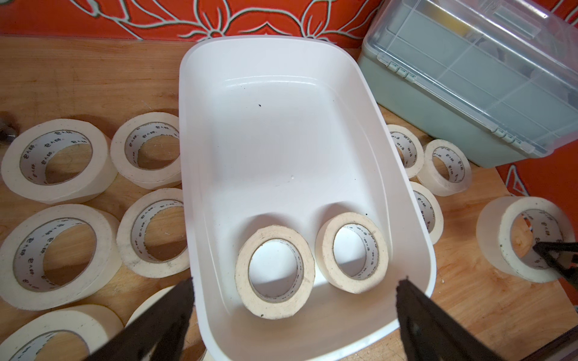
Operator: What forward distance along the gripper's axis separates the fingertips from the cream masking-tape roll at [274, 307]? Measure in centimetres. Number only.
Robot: 10.5
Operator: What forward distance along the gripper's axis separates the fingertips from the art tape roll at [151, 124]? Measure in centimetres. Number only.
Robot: 26.9
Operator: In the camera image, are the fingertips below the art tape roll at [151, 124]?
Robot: yes
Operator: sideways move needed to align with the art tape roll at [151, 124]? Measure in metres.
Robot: left by 0.230
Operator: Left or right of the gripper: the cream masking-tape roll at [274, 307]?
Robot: left
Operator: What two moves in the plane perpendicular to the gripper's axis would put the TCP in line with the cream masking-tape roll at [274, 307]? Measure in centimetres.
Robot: left by 2.3, down by 18.3
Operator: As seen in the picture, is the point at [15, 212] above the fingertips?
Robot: yes
